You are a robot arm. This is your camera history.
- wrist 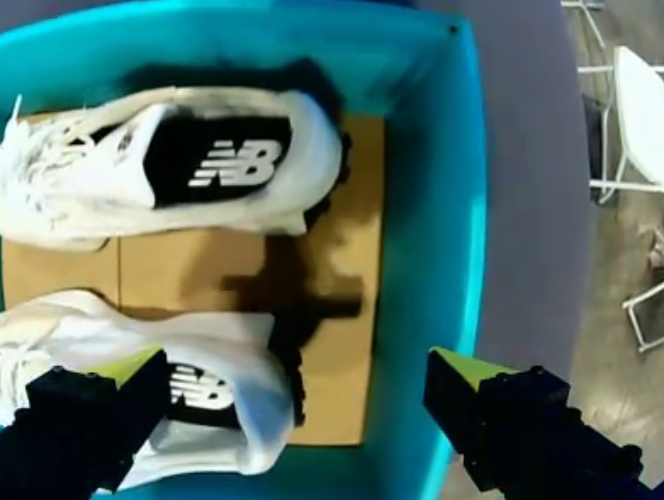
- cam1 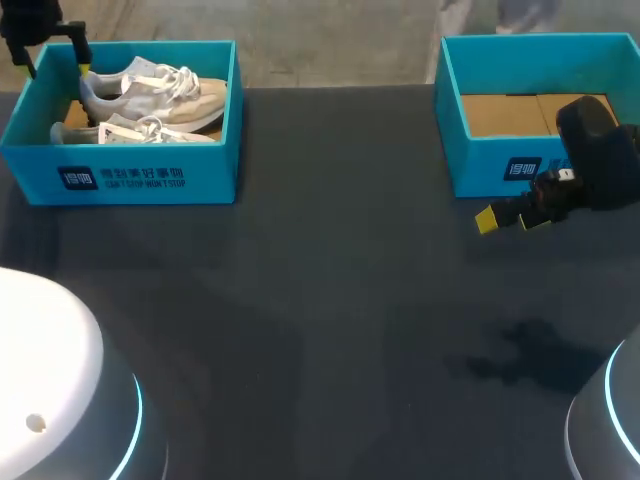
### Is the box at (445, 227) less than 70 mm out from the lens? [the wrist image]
no

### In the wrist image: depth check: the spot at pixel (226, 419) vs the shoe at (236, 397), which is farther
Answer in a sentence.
The more distant is the spot at pixel (226, 419).

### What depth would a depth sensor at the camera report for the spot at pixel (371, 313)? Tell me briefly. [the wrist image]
Approximately 281 mm.

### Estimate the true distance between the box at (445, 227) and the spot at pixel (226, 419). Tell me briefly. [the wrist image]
Best guess: 186 mm.

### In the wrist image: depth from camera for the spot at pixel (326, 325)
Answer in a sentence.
The camera is 278 mm from the spot at pixel (326, 325).

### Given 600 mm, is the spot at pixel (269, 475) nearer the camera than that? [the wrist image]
yes

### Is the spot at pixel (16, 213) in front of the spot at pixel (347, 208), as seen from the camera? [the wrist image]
yes

